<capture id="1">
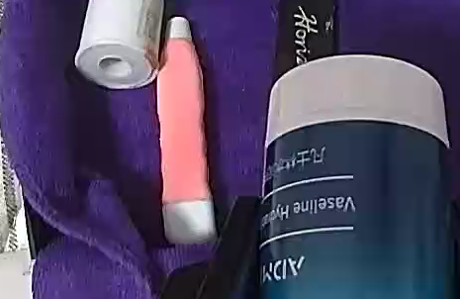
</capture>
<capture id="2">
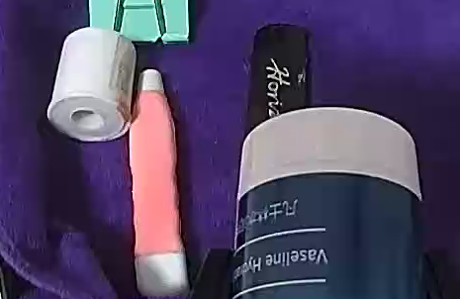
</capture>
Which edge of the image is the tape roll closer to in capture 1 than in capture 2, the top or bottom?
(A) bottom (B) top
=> B
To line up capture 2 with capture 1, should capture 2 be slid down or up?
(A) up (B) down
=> A
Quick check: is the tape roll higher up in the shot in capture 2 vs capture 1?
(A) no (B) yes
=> A
